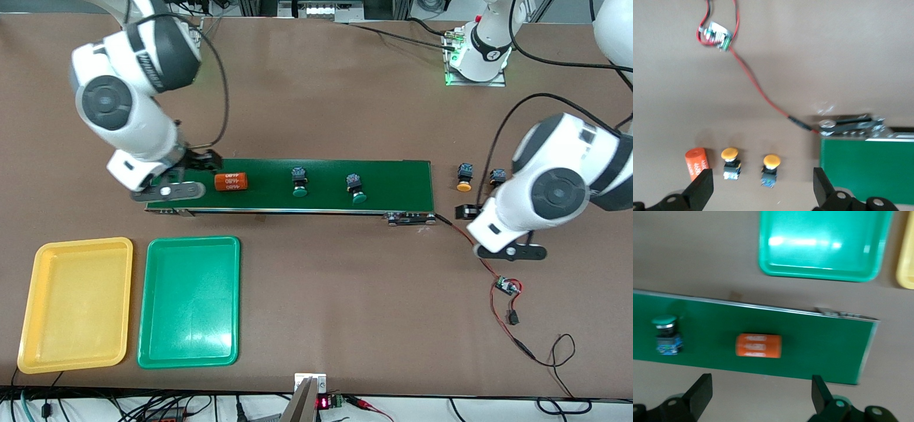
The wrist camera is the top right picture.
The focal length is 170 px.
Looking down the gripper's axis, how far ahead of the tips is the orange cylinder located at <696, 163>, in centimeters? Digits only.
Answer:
24
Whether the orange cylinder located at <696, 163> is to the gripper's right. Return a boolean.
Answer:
False
